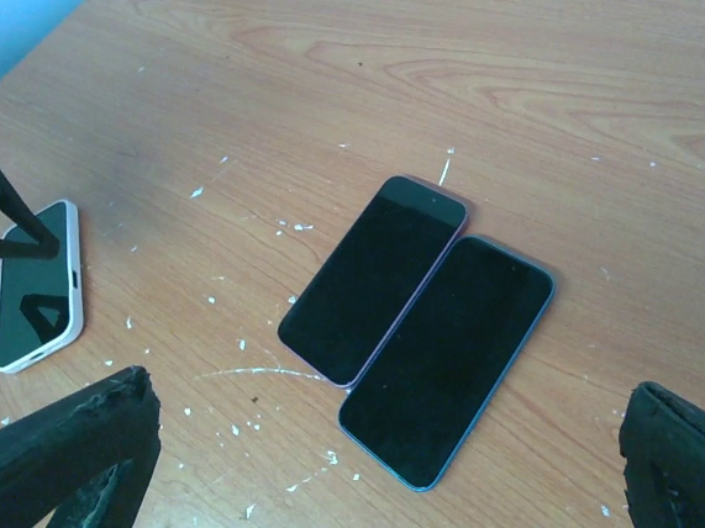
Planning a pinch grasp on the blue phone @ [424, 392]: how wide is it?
70mm
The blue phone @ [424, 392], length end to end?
146mm
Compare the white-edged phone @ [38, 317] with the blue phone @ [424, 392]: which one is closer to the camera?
The blue phone
